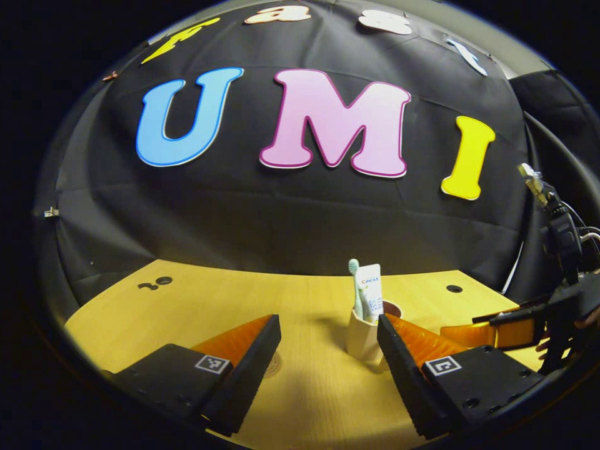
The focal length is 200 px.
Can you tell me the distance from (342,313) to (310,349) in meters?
0.132

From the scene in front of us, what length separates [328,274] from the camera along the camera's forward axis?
1.807 ft

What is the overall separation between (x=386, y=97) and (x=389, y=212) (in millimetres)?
358

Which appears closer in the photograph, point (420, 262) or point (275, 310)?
point (275, 310)

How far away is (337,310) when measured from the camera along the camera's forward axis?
1.236 ft

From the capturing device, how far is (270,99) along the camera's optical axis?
1.264 ft

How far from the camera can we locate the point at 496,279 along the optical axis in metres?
0.530

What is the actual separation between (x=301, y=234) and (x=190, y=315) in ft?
1.137

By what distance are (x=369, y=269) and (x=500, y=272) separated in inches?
32.79

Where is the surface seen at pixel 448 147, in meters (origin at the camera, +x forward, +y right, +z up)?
(0.413, 0.408, 0.258)

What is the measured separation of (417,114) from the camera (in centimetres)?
39.3

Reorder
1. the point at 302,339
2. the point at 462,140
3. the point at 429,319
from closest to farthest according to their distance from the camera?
the point at 302,339
the point at 429,319
the point at 462,140

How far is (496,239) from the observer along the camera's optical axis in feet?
1.594

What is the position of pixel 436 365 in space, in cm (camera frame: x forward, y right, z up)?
(5.2, 5.8, -7.3)

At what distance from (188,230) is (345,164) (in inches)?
18.10

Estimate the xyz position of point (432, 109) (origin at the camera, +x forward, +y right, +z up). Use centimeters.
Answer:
(38.4, 35.6, 38.2)

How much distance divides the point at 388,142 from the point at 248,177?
35.4 centimetres

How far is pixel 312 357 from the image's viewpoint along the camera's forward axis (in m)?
0.241

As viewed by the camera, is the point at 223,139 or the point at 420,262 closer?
the point at 223,139

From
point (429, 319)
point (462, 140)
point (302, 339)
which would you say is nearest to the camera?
point (302, 339)

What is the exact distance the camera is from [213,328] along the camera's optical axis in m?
0.297

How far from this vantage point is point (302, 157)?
17.20 inches
